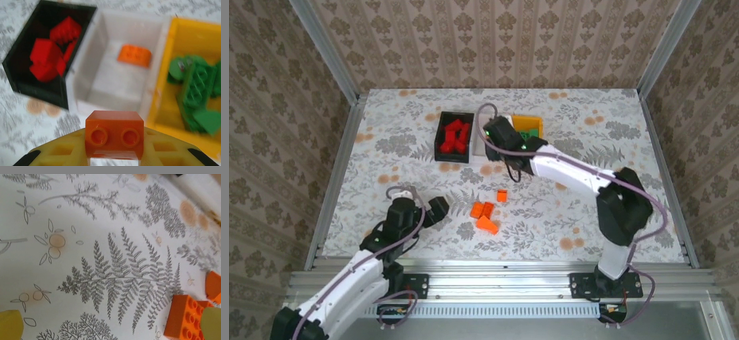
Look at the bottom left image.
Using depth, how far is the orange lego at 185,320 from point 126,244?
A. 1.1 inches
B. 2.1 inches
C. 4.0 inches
C
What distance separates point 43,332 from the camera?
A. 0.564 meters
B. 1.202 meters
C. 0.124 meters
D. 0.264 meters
C
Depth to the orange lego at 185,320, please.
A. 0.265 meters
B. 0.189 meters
B
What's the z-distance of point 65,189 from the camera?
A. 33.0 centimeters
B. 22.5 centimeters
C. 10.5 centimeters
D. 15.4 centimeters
D
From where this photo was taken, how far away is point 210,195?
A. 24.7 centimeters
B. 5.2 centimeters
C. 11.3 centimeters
A
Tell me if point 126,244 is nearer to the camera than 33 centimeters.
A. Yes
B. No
A
